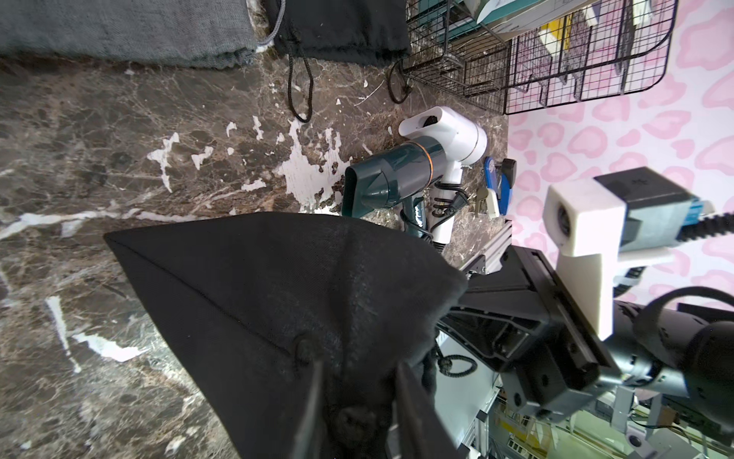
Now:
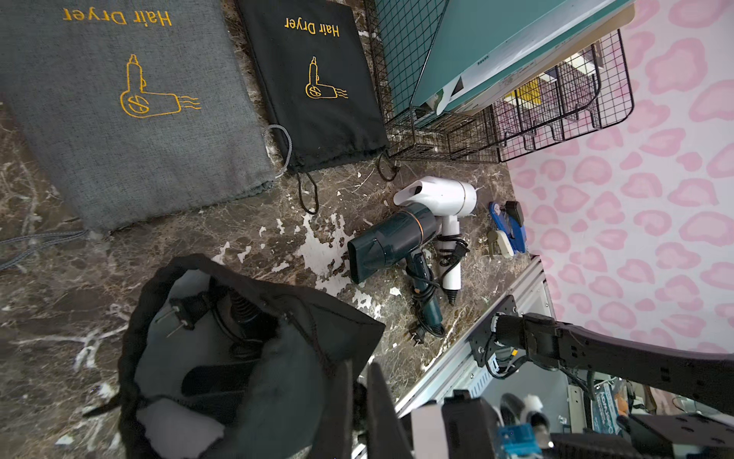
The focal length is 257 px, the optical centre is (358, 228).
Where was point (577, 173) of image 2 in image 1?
[573, 142]
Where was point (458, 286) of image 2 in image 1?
[447, 240]
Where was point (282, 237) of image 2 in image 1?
[259, 145]
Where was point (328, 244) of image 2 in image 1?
[318, 168]
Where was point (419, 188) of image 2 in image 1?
[432, 119]
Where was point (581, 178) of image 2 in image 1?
[575, 148]
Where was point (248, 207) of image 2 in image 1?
[211, 86]
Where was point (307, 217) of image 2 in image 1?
[296, 124]
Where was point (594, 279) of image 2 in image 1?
[555, 249]
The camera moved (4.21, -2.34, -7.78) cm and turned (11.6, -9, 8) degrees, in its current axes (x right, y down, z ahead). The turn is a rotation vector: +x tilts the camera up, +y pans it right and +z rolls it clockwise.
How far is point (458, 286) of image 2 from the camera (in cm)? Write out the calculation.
In image 1: (447, 240)
Lens distortion: small
Without the rotation = (447, 240) rotated by (-11.6, 9, -8) degrees = (503, 279)
Parallax in x = 503 - 458 = 45 px
Pixels from centre = 503 - 358 = 145 px
Depth = (focal length * move right - pixels from centre * move ahead) / parallax = (257 * 4.21 - 145 * (-7.78)) / 45 = (1081.97 - (-1128.1)) / 45 = 2210.07 / 45 = 49.1 cm
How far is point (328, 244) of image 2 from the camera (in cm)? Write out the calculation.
In image 1: (318, 168)
Lens distortion: small
Without the rotation = (318, 168) rotated by (-11.6, 9, -8) degrees = (355, 225)
Parallax in x = 355 - 328 = 27 px
Pixels from centre = 355 - 358 = -3 px
Depth = (focal length * move right - pixels from centre * move ahead) / parallax = (257 * 4.21 - (-3) * (-7.78)) / 27 = (1081.97 - 23.34) / 27 = 1058.63 / 27 = 39.2 cm
